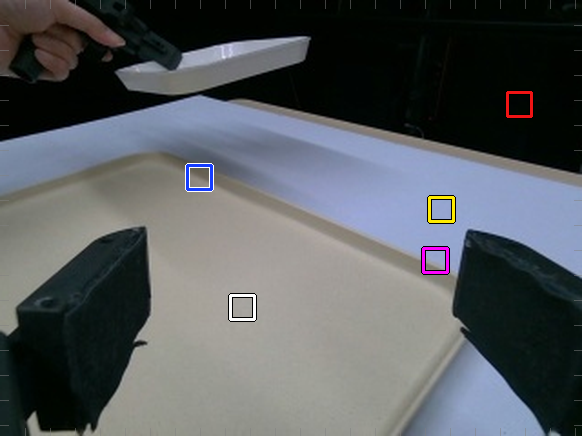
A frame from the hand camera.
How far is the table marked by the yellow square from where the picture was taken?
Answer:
The z-distance from the camera to the table marked by the yellow square is 358 mm.
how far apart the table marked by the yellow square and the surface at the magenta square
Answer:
The distance separating the table marked by the yellow square and the surface at the magenta square is roughly 80 mm.
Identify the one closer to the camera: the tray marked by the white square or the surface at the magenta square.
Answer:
In this photo, of the tray marked by the white square and the surface at the magenta square, the one closer to the camera is the tray marked by the white square.
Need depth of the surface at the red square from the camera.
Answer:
The z-distance from the camera to the surface at the red square is 1488 mm.
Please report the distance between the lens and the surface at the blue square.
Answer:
Looking through the camera, the surface at the blue square is about 402 mm away.
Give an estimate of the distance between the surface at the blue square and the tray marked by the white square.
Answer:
Straight-line distance, the surface at the blue square to the tray marked by the white square: 195 mm.
